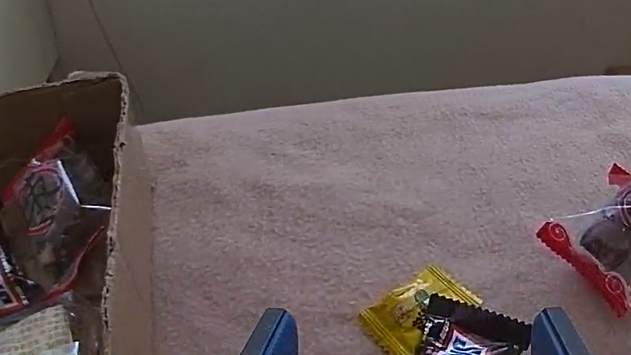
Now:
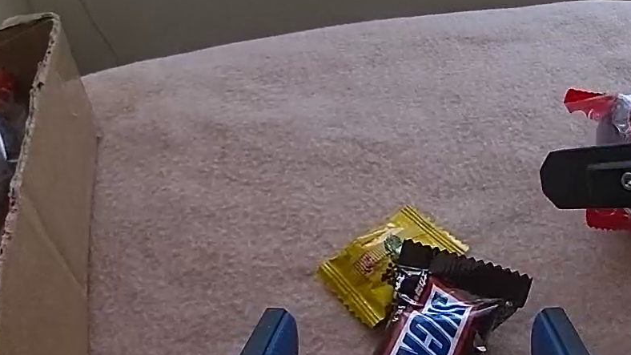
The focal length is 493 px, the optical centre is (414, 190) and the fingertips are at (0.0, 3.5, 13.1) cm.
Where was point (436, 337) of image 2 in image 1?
out of view
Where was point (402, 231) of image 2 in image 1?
[428, 286]
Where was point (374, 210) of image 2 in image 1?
[403, 267]
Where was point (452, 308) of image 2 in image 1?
[470, 349]
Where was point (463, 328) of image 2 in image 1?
out of view
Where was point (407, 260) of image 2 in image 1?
[433, 310]
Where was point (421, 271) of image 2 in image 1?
[445, 319]
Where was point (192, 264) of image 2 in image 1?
[247, 307]
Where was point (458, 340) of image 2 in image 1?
out of view
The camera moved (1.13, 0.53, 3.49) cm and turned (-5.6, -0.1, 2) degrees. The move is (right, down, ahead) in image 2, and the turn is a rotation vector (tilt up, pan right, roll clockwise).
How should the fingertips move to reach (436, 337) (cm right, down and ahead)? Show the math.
Match in image 1: out of view, so can't triangulate
Depth by eye ≈ 13.1 cm
Right of the camera = (x - centre x) × depth / focal length = (436 - 414) × 13.1 / 493 = 0.6 cm
Down from the camera = (y - centre y) × depth / focal length = (337 - 190) × 13.1 / 493 = 3.9 cm
Offset = (right, down, depth) - fingertips = (0.6, 3.9, 13.1) - (0.0, 3.5, 13.1) = (0.6, 0.4, 0.0) cm
Between the fingers? yes
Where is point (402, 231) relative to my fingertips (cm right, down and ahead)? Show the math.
Match in image 1: (428, 286)
Lens distortion: small
Without the rotation = (428, 286) rotated by (5.6, 0.1, -2) degrees = (431, 236)
Shift in x = 431 - 402 = 29 px
Pixels from centre = 431 - 414 = 17 px
Depth = (focal length × move right - pixels from centre × move ahead) / shift = (493 × 1.13 - 17 × 3.49) / 29 = (557.09 - 59.33) / 29 = 497.76 / 29 = 17.2 cm
Right of the camera = (x - centre x) × depth / focal length = (402 - 414) × 17.2 / 493 = -0.4 cm
Down from the camera = (y - centre y) × depth / focal length = (231 - 190) × 17.2 / 493 = 1.4 cm
Offset = (right, down, depth) - fingertips = (-0.4, 1.4, 17.2) - (0.0, 3.5, 13.1) = (-0.4, -2.1, 4.1) cm
Between the fingers? no
